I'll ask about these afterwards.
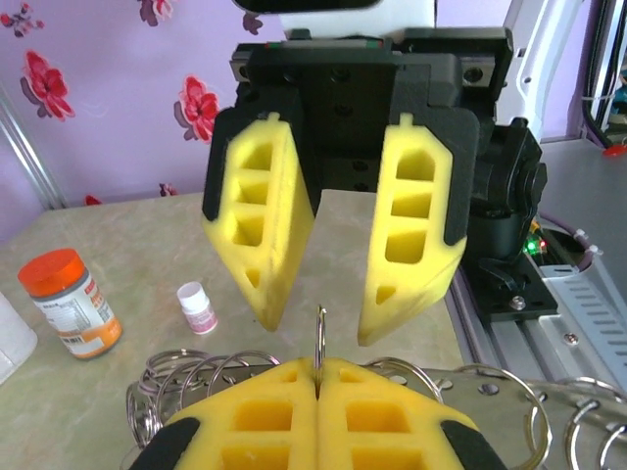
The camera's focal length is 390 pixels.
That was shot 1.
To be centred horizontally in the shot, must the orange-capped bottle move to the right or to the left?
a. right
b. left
a. right
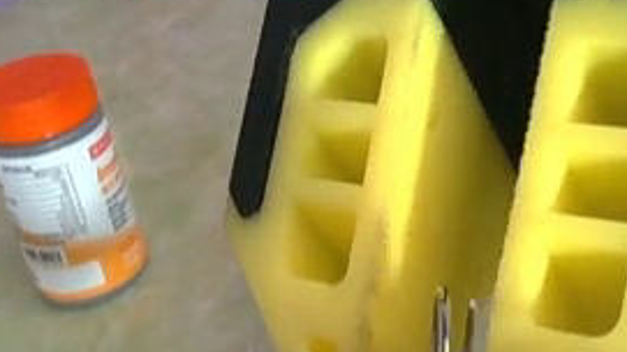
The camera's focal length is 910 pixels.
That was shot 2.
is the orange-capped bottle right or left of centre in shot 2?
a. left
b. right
a. left
